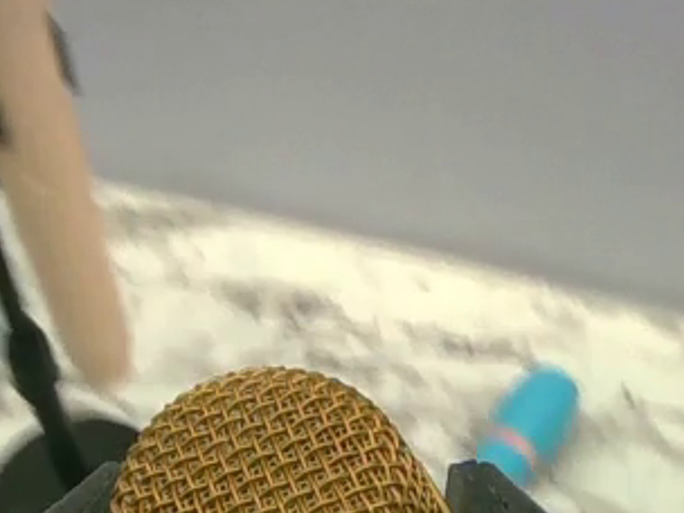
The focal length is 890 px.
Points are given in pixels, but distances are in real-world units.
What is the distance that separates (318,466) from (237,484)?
1.1 cm

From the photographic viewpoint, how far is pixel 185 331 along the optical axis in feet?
2.09

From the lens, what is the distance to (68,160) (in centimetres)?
33.0

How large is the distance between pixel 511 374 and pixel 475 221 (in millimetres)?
124

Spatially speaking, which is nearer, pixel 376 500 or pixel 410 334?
pixel 376 500

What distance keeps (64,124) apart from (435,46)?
32.6cm

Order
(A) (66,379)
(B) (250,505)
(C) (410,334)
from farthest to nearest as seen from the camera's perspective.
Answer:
(C) (410,334), (A) (66,379), (B) (250,505)

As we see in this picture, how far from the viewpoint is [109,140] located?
28.97 inches

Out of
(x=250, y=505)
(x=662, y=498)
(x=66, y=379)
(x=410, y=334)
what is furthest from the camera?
(x=410, y=334)

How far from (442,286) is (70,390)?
0.927 feet

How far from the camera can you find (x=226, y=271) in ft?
2.25

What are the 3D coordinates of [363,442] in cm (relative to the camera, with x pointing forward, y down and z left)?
(12.1, 2.6, -0.3)

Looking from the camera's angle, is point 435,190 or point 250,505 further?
point 435,190

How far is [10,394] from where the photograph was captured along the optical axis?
1.940 feet

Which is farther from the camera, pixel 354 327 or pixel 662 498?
pixel 354 327

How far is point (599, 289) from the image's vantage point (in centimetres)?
67.7

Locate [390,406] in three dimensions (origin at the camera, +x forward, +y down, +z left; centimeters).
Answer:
(59.3, 10.2, -3.3)

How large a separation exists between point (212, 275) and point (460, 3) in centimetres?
26.7

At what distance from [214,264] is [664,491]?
1.196ft

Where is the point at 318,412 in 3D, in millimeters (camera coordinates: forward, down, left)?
(123, 22, 3)

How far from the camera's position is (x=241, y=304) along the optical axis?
659 millimetres

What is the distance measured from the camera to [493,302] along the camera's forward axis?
668 mm

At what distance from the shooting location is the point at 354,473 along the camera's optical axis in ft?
0.38
